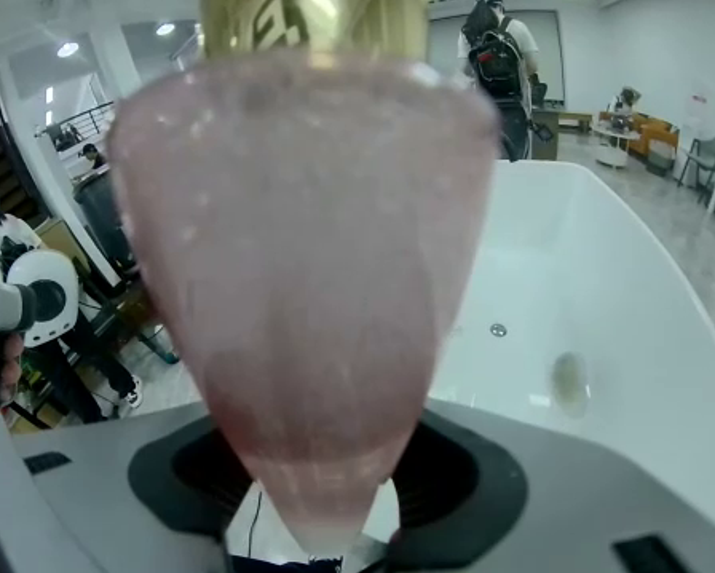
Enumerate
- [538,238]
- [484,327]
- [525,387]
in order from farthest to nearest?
[538,238] > [484,327] > [525,387]

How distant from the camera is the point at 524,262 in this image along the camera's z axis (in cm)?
114.2

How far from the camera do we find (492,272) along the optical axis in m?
1.159

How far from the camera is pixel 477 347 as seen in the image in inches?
35.37

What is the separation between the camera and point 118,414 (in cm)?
96.4

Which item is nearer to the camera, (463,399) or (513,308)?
(463,399)

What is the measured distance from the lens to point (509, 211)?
1.158 meters

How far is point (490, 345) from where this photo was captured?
0.888 metres

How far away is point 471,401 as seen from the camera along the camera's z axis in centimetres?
75.8

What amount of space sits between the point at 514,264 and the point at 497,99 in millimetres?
973

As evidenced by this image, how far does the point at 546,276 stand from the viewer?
3.393 ft

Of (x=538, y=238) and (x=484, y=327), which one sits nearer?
(x=484, y=327)

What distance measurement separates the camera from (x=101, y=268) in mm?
1394

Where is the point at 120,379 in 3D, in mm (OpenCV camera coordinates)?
(-1443, 609, 1034)

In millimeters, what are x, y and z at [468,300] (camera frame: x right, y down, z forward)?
(505, 67, 1072)

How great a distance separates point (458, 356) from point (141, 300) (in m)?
2.380

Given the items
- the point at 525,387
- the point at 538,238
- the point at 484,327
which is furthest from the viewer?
the point at 538,238

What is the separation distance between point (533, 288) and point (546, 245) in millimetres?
325

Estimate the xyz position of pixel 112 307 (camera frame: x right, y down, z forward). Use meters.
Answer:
(-1.781, 0.180, 1.247)

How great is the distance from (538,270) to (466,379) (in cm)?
69.5

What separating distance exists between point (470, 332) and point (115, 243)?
2.825 metres

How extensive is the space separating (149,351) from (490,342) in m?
2.170
